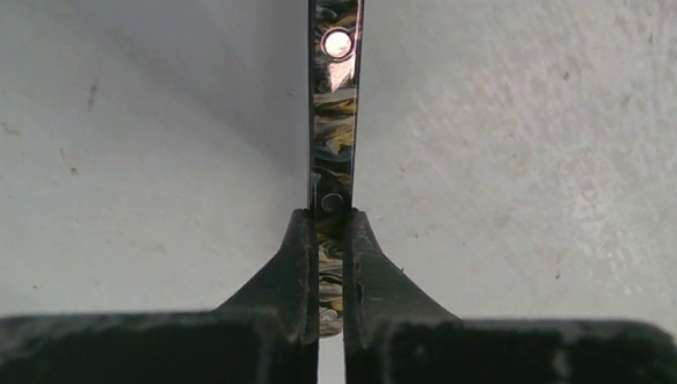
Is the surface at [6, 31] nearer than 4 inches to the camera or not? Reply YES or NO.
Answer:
NO.
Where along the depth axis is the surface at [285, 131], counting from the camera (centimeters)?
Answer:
15.3 centimeters.
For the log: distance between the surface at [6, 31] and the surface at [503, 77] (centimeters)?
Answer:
14.0 centimeters.
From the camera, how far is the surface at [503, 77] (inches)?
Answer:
5.4 inches.
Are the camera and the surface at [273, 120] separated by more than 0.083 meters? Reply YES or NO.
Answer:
YES.
